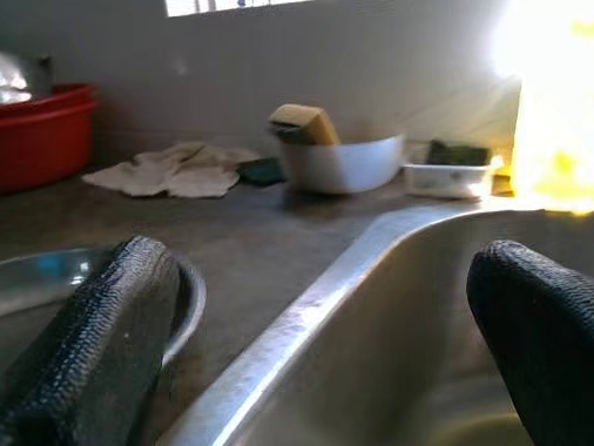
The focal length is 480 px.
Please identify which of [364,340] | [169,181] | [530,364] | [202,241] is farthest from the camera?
[169,181]

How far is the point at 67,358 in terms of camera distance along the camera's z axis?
6.0cm

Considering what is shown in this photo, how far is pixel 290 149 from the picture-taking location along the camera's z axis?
48.3cm

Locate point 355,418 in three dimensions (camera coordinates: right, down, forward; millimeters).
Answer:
(40, 135, 332)

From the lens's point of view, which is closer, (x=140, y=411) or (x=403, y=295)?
(x=140, y=411)

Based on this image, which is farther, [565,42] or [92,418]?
[565,42]

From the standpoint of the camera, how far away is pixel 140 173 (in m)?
0.62

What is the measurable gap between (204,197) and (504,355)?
456 millimetres

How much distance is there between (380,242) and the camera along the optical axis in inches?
14.89

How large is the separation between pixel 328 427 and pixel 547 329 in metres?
0.24

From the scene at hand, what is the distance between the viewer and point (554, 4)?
1.414 feet

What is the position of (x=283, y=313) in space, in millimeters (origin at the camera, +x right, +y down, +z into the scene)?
(-8, 54, 285)

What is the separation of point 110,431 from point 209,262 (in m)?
0.30

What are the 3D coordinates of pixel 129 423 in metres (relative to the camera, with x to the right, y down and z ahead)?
(-0.025, 0.030, 0.071)

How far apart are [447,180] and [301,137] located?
0.14m

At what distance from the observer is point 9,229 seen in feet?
1.52

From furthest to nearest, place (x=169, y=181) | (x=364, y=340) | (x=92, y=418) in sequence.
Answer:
(x=169, y=181) → (x=364, y=340) → (x=92, y=418)

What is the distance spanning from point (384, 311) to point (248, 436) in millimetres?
178

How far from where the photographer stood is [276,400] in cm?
23.2

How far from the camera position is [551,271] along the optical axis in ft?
0.27

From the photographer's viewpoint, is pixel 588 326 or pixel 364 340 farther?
pixel 364 340

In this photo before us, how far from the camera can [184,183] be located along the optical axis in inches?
21.97

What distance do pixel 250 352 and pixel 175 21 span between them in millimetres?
557
